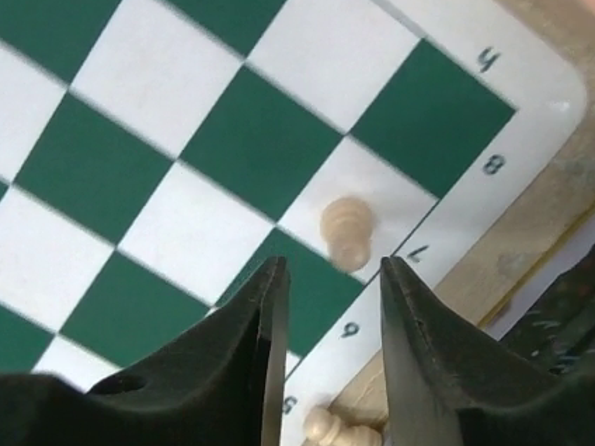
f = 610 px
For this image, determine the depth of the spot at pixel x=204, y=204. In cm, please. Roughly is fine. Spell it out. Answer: nineteen centimetres
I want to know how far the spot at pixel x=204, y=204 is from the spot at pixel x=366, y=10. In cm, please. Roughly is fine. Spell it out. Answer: eight centimetres
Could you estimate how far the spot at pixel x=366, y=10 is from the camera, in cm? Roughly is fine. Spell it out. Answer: seventeen centimetres
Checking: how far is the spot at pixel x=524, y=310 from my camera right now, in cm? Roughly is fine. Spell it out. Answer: nineteen centimetres
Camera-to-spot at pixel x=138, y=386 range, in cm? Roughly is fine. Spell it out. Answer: seven centimetres
